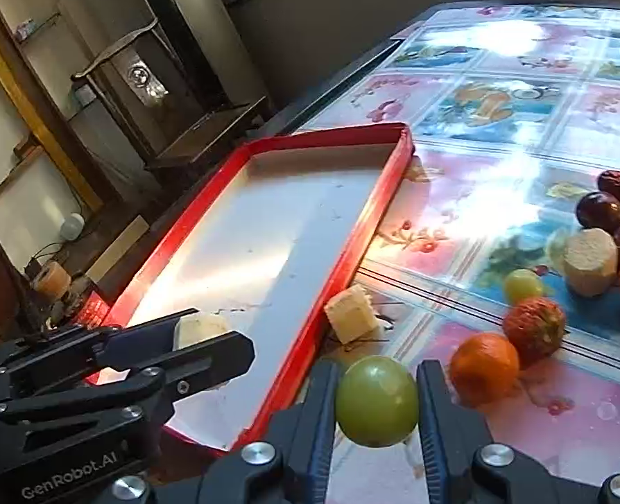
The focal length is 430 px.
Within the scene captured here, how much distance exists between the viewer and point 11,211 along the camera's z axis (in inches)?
66.08

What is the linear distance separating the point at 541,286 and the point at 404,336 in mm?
81

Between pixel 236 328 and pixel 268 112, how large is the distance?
1438 millimetres

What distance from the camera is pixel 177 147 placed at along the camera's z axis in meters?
1.62

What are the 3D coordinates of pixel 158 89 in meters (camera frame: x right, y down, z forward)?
(-0.640, -0.664, 1.594)

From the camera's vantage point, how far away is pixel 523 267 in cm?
22.4

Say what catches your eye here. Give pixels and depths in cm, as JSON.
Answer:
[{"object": "table", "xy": [587, 436], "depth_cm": 14.4}, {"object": "green grape", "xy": [377, 401], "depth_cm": 10.3}, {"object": "red tray", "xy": [268, 256], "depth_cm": 33.2}, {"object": "cork-like cylinder", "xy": [589, 261], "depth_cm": 18.1}, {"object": "pale chunk", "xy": [199, 328], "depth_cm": 18.5}]

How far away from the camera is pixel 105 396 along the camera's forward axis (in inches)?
4.79

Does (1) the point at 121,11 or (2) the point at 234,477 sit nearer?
(2) the point at 234,477

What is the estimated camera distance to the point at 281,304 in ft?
0.94

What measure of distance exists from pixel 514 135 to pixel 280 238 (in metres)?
0.21

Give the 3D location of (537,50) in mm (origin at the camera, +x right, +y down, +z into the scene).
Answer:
(258, -242, 409)

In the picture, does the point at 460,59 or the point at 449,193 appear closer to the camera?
the point at 449,193

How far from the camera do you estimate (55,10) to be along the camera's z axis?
58.23 inches

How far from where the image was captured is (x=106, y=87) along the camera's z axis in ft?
4.94

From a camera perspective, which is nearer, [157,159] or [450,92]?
[450,92]

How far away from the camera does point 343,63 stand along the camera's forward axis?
169.9cm

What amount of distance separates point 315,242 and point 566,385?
7.99 inches
